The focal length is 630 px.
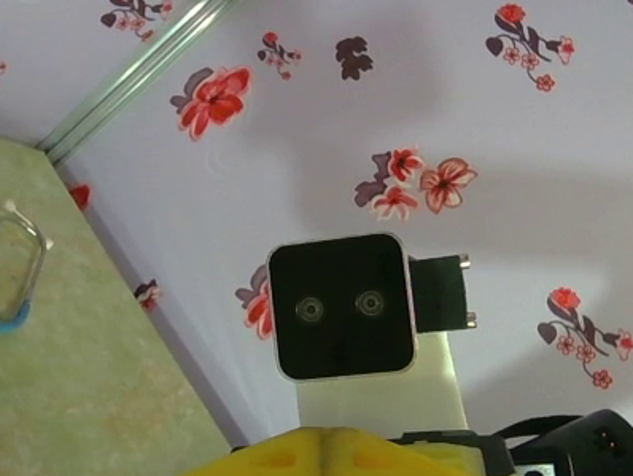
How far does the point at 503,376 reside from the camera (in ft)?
2.343

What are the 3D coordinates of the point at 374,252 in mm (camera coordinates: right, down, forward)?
(17, 4, 182)

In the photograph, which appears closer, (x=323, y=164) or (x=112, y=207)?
(x=323, y=164)

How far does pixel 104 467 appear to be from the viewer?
1.713 feet

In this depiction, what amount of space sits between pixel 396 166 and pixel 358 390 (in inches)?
23.95

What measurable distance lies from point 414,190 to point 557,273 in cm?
19.0

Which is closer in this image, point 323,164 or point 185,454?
point 185,454

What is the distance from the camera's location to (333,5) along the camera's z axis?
804 mm

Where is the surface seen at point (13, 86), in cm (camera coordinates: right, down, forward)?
(-36.4, -18.2, 74.4)

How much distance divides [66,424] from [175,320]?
31.2 cm

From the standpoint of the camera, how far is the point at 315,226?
790mm

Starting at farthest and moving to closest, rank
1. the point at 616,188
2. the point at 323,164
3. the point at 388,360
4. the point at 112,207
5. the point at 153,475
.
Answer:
the point at 112,207 → the point at 323,164 → the point at 616,188 → the point at 153,475 → the point at 388,360

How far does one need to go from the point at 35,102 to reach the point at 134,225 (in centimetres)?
20.0

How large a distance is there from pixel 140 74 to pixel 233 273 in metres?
0.305

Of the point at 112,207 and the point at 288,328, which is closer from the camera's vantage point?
the point at 288,328

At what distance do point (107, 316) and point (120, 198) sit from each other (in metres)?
0.231

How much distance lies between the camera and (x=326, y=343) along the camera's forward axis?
0.180m

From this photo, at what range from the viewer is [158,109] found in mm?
859

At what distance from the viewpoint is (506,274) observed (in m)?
0.723

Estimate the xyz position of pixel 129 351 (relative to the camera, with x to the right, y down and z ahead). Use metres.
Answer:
(-0.202, 0.122, 0.676)

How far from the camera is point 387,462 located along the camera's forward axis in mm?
80

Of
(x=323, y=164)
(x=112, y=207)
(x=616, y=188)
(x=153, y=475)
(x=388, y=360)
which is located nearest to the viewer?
(x=388, y=360)

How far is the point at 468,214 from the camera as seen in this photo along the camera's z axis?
74.1cm
